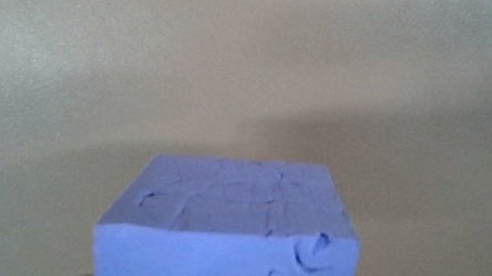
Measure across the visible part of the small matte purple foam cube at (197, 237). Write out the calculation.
Real span ≈ 6.3 cm
Opposite edges: (94, 247), (350, 223)
Span in pixels = √((350 - 94)² + (247 - 223)²) = 257 px
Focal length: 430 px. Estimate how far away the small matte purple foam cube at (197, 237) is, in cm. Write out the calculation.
Depth = focal length × real span / span in pixels = 430 × 6.3 / 257 = 10.5 cm
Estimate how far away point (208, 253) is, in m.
0.10
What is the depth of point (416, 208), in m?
0.24
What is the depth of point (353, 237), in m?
0.10
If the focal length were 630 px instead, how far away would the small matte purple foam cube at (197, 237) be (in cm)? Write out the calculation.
Depth = focal length × real span / span in pixels = 630 × 6.3 / 257 = 15.4 cm
